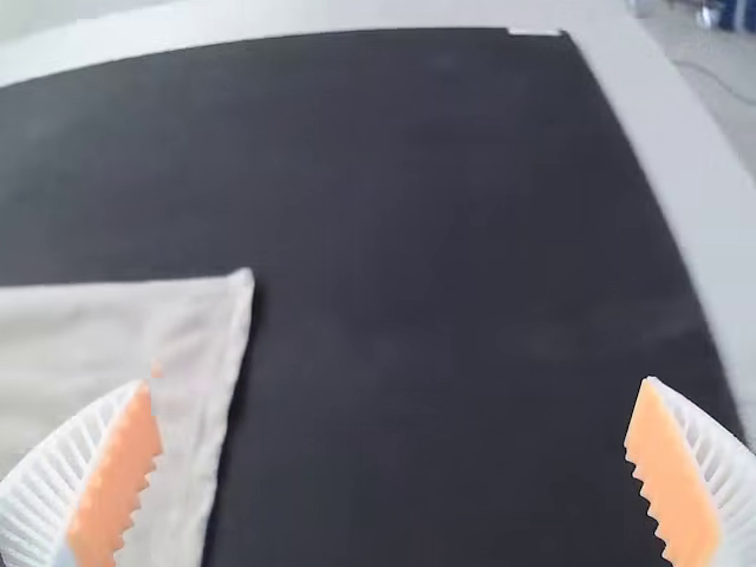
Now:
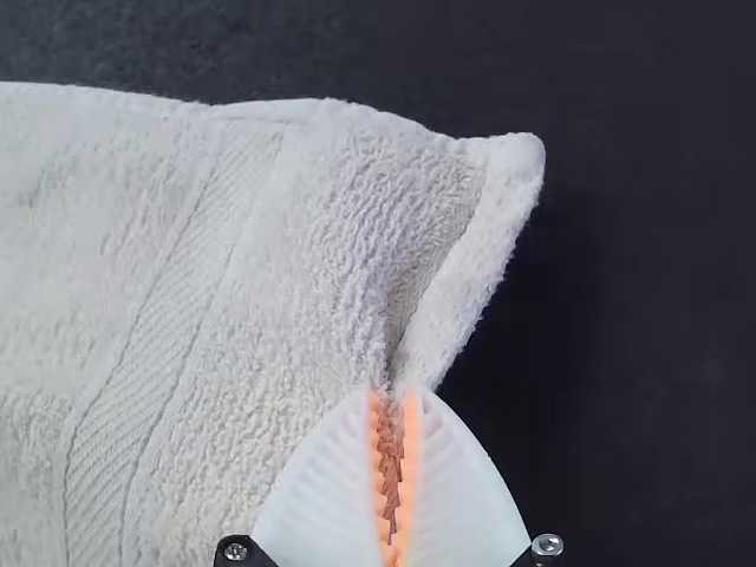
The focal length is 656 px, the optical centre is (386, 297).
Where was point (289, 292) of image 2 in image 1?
[168, 340]
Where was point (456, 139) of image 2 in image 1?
[221, 278]
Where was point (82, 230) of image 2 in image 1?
[86, 337]
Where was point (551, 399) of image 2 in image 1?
[264, 356]
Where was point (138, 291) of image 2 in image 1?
[113, 352]
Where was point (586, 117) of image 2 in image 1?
[275, 258]
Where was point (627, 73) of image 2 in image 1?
[295, 234]
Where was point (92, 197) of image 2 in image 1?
[88, 325]
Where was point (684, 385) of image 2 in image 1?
[319, 341]
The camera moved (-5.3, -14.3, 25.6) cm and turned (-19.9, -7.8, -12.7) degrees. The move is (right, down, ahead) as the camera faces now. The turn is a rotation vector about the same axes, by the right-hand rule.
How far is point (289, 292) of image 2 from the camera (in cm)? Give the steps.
Match in image 1: (168, 340)
Lens distortion: too large to triangulate
Depth ≈ 16.3 cm
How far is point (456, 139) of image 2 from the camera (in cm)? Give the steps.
Match in image 1: (221, 278)
Lens distortion: small
Without the rotation = (221, 278) rotated by (19.9, 7.8, 12.7) degrees = (339, 14)
Parallax in y = 14 − 139 = -125 px
Pixels from centre = 14 − 297 = -283 px
Depth = (focal length × move down − pixels from centre × move ahead) ÷ parallax = (656 × (-14.3) − (-283) × 25.6) ÷ (-125) = (-9380.8 − (-7244.8)) ÷ (-125) = -2136 ÷ (-125) = 17.1 cm
